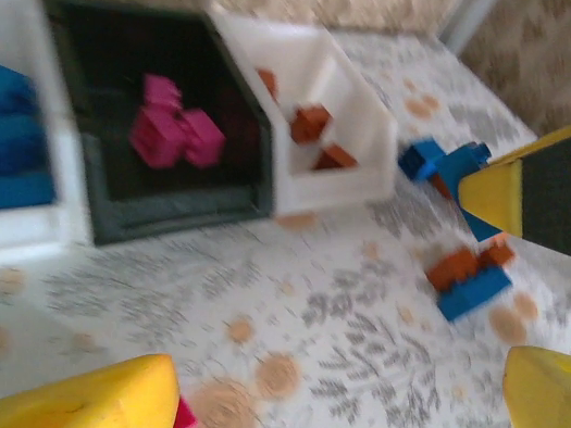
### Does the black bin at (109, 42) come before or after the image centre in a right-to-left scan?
After.

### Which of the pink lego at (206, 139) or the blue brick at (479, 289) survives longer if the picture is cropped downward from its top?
The blue brick.

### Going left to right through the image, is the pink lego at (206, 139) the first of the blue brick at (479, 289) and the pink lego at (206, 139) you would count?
Yes.

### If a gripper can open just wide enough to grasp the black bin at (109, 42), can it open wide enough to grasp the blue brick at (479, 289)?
Yes.

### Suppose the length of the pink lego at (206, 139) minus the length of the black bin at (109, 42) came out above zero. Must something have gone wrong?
Yes.

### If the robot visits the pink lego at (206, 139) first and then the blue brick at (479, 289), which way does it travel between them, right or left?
Right.

